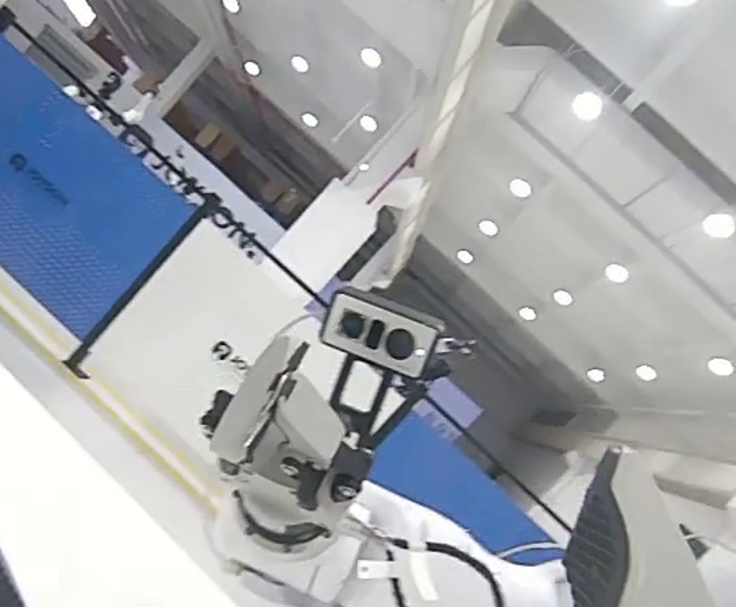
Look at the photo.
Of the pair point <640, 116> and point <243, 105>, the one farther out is point <243, 105>.
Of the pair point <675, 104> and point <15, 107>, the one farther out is point <675, 104>.
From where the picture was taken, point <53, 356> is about 10.8 ft away.
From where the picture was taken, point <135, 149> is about 11.9 ft away.
